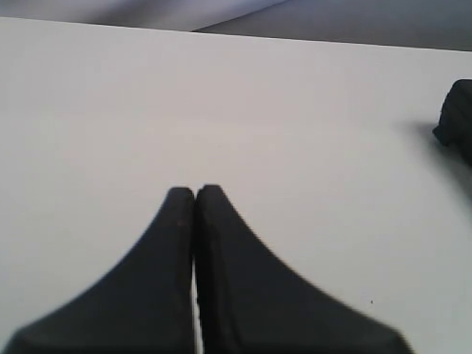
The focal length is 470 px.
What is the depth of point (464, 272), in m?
0.341
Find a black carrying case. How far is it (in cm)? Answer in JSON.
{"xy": [471, 118], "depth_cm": 42.9}
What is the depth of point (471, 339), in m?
0.297
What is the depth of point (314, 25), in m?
0.941
